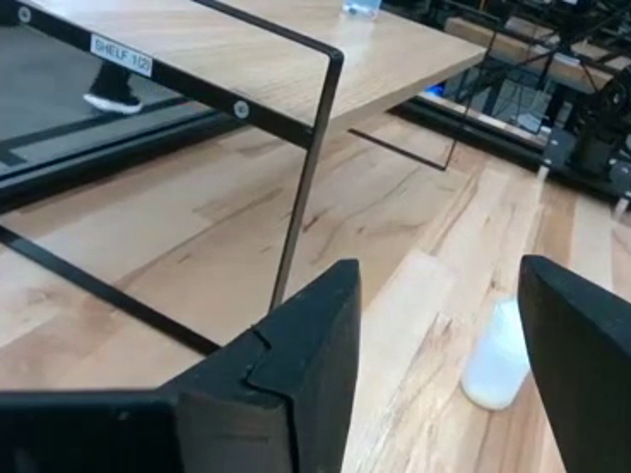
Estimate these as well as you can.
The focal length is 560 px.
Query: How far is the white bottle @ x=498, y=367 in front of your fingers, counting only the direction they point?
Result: It's 6.6 inches.
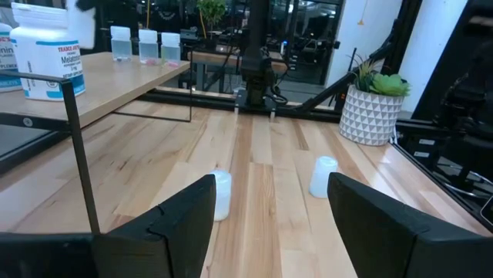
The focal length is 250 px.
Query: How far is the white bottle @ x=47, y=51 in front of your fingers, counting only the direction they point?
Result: It's 5.7 inches.
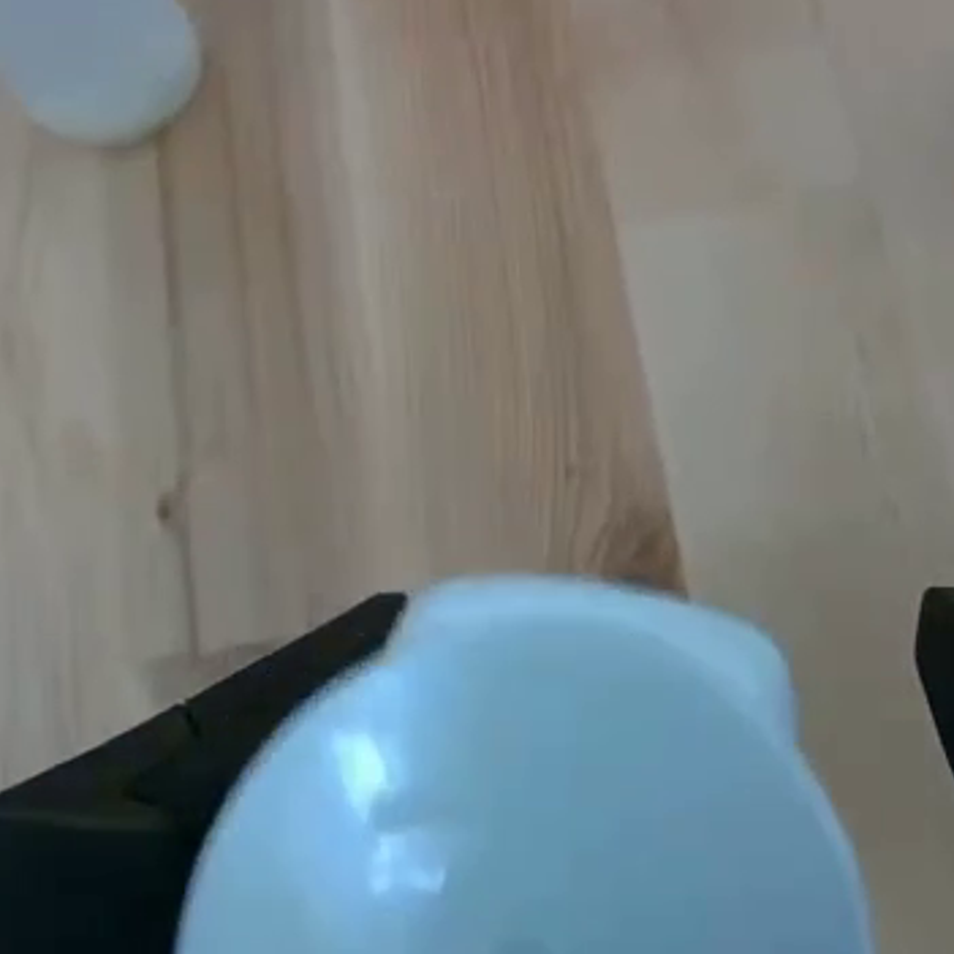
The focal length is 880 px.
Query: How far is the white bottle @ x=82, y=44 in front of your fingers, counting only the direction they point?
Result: It's 1.9 inches.
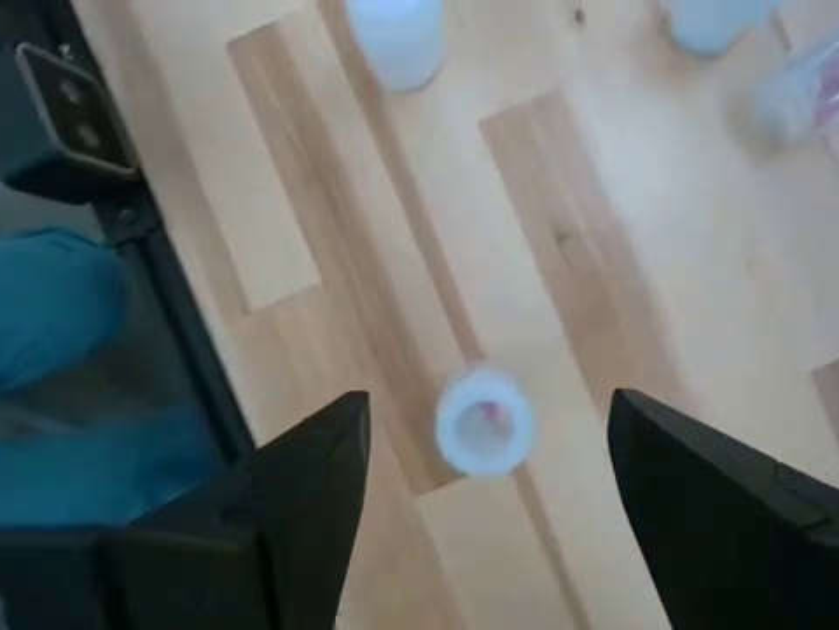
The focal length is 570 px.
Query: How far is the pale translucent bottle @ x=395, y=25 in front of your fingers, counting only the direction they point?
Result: It's 4.5 inches.
